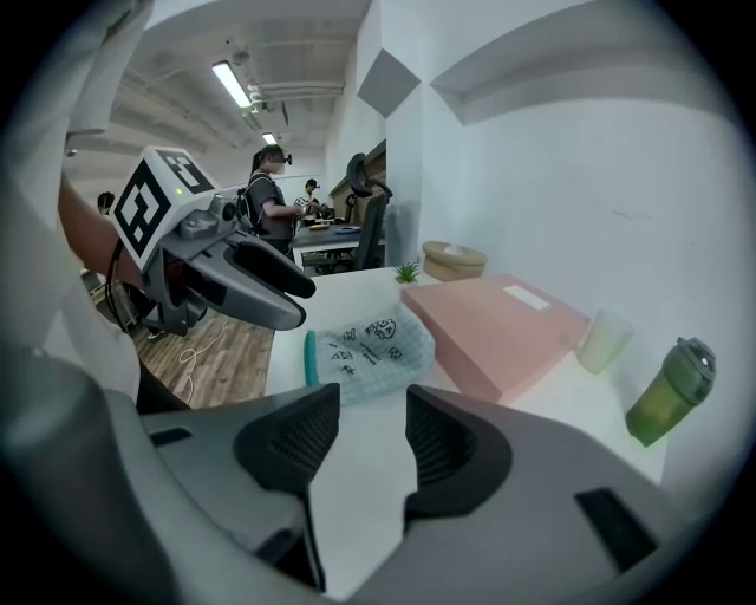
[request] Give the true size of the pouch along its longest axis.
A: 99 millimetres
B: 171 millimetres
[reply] B
